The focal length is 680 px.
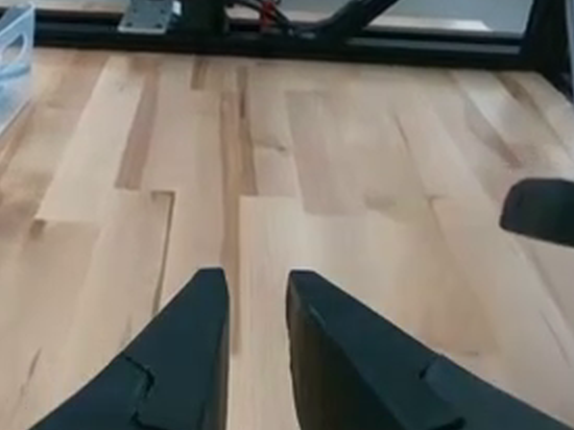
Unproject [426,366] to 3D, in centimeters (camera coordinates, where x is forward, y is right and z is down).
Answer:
(7.5, 1.4, 1.6)

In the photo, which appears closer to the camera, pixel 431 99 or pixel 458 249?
pixel 458 249

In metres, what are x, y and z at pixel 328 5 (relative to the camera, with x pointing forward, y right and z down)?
(1.018, 0.060, -0.316)

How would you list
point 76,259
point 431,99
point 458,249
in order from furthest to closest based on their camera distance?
1. point 431,99
2. point 458,249
3. point 76,259

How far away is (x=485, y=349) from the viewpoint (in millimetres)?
363

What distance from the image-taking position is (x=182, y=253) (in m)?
0.40

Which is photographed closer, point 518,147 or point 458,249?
point 458,249

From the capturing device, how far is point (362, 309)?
92mm

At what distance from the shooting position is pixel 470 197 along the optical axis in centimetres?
49.6

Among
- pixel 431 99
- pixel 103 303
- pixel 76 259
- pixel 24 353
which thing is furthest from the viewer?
pixel 431 99

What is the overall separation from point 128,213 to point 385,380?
37.6 centimetres

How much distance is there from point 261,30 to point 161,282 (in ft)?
1.35

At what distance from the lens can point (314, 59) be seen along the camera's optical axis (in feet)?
2.31

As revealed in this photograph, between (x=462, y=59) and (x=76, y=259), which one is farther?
(x=462, y=59)

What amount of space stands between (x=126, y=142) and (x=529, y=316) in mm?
305

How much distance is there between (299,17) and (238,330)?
1.630 feet

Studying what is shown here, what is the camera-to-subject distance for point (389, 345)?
3.15 inches

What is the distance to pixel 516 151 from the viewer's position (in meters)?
0.57

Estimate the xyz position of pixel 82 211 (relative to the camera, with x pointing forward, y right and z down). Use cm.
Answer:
(42.6, -13.3, -0.2)

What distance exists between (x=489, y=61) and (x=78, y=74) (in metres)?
0.42

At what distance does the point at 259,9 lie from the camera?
0.72 meters

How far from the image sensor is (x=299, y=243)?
424 mm
